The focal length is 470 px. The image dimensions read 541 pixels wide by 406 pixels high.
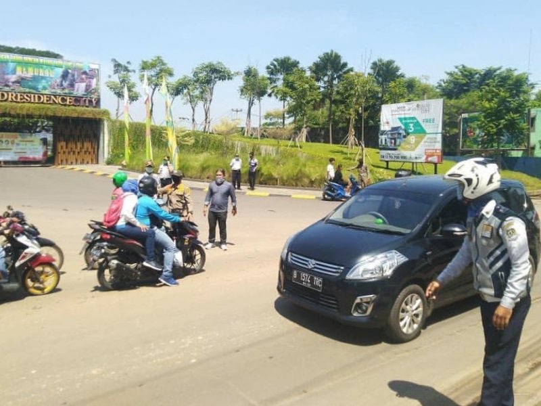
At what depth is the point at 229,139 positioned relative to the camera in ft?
115

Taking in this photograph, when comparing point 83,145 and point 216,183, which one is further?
point 83,145

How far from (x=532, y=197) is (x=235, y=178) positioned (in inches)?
636

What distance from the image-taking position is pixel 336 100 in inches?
2178

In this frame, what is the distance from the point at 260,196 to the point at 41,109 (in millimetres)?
21831

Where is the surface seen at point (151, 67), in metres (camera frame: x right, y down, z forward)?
(-15.63, -17.85, 62.09)

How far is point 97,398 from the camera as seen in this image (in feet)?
12.5

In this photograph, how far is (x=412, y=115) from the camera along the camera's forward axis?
26.3 m

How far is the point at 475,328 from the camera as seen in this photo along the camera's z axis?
18.1 feet

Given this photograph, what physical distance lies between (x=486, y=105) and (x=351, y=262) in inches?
1467

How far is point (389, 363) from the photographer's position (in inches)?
181

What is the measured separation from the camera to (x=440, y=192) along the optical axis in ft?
19.6

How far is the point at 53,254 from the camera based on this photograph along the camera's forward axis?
7785mm

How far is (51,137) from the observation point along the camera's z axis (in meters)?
39.6

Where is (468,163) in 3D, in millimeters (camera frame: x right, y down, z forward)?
(1403, -281, 3346)

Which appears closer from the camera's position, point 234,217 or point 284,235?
point 284,235

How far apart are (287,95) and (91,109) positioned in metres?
19.0

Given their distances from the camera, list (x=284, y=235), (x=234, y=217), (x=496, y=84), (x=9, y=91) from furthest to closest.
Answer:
1. (x=496, y=84)
2. (x=9, y=91)
3. (x=234, y=217)
4. (x=284, y=235)

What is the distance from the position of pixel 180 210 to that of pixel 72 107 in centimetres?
2956

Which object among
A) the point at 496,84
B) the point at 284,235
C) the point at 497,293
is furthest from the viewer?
the point at 496,84

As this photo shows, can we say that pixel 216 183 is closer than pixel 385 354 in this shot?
No

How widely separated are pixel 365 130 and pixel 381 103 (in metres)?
3.81

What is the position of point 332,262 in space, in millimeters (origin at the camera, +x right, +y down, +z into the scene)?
(665, 636, 5066)
